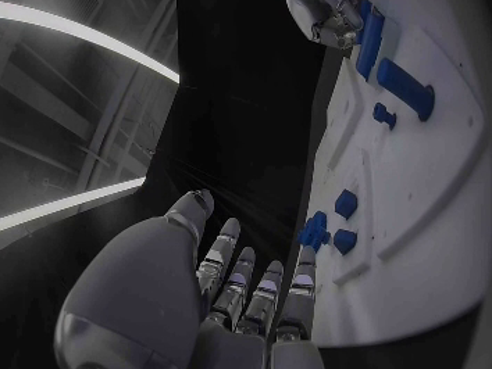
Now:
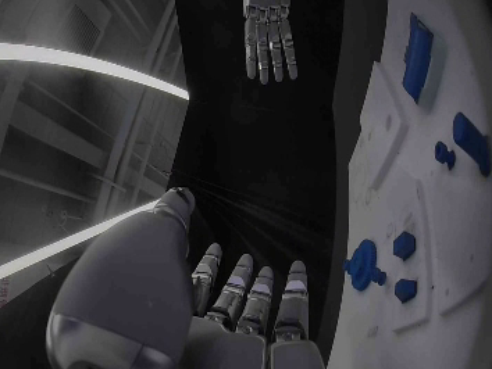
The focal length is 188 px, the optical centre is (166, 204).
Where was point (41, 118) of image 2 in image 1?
[30, 82]
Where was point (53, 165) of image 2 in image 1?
[39, 131]
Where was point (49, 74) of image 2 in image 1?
[43, 38]
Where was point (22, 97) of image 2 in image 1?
[13, 59]
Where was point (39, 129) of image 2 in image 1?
[28, 93]
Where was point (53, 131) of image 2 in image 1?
[42, 96]
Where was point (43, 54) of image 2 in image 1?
[39, 18]
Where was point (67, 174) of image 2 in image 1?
[52, 141]
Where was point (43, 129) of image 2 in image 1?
[32, 93]
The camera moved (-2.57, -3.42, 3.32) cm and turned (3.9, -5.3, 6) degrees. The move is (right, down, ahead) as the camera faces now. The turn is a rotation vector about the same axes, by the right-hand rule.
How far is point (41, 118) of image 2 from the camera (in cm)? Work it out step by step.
In image 1: (30, 82)
Lens distortion: too large to triangulate
Estimated depth ~ 180.2 cm
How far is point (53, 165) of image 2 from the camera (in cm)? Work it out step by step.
In image 1: (39, 131)
Lens distortion: too large to triangulate
Estimated depth ~ 205.3 cm
